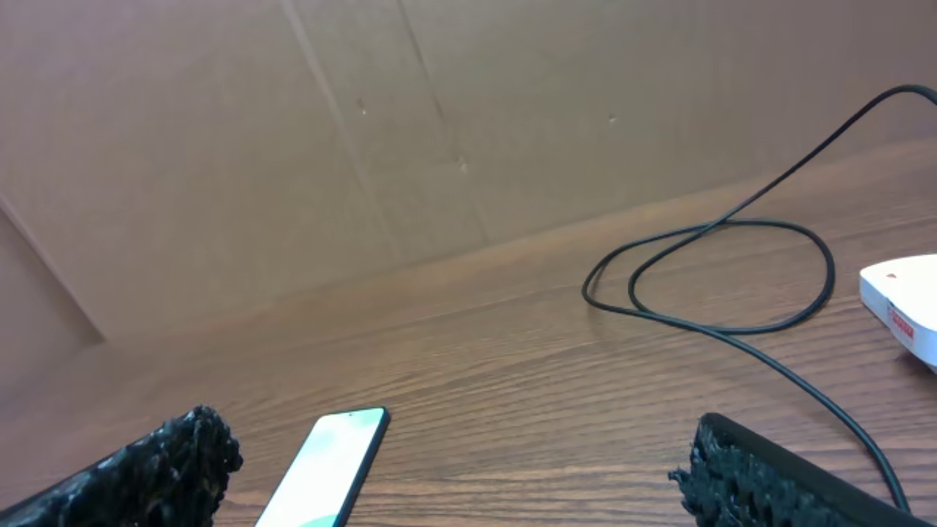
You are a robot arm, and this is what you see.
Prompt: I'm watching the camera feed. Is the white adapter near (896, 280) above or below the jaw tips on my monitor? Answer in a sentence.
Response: In the 2D image, the white adapter near (896, 280) is above the jaw tips.

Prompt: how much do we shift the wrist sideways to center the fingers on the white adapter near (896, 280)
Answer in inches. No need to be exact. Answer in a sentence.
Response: Laterally, the white adapter near (896, 280) lies away from the gripper tips by 11 inches to the right.

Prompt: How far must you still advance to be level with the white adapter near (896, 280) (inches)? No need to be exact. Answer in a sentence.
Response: Looking down the gripper's axis, the fingertips are behind the white adapter near (896, 280) by 8 inches.

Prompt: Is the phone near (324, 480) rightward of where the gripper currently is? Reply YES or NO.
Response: NO

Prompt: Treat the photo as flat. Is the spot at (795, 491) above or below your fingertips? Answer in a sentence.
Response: The spot at (795, 491) appears below the fingertips in the photo.

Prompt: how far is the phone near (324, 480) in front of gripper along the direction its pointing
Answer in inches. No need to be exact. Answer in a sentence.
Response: Projected onto the approach axis, the distance from the fingertips to the phone near (324, 480) comes to 7 inches.

